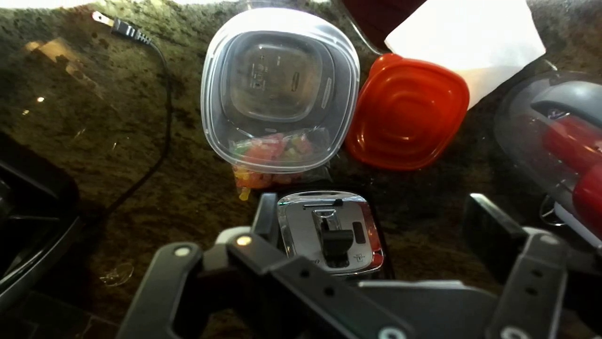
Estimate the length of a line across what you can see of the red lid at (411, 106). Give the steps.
True size ≈ 15.8 cm
Edge pixels: (393, 170), (425, 61)
Apparent size = √((425 - 393)² + (170 - 61)²) = 114 px
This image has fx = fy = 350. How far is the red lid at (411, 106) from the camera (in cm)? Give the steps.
Distance = focal length · true size / apparent size = 350 · 15.8 / 114 = 48.5 cm
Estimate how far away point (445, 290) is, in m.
0.10
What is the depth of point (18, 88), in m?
0.39
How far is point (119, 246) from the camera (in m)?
0.54
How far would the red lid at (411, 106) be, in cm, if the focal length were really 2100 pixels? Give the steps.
Distance = focal length · true size / apparent size = 2100 · 15.8 / 114 = 291.1 cm
